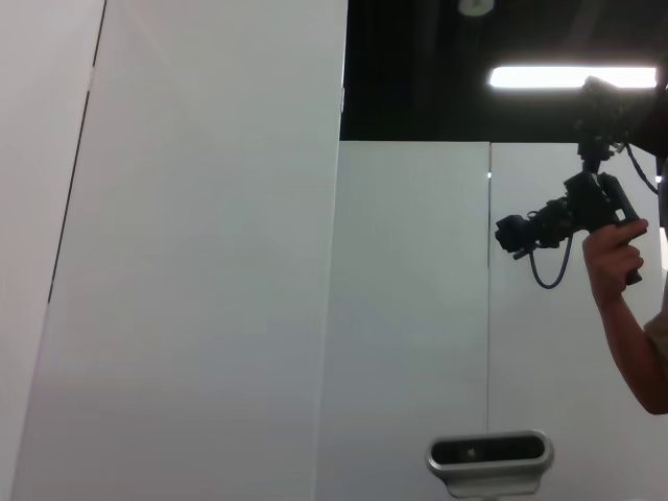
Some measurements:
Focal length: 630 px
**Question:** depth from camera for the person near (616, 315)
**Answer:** 0.81 m

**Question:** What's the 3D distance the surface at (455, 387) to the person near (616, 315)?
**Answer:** 0.76 m

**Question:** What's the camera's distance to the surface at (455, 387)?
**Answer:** 1.53 m

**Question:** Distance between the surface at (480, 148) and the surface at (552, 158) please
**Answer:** 0.18 m

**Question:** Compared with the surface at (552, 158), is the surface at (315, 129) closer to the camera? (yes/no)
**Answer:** Yes

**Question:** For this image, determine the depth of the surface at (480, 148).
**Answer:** 1.68 m

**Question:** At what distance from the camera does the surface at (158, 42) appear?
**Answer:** 1.02 m

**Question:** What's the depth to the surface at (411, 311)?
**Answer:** 1.58 m

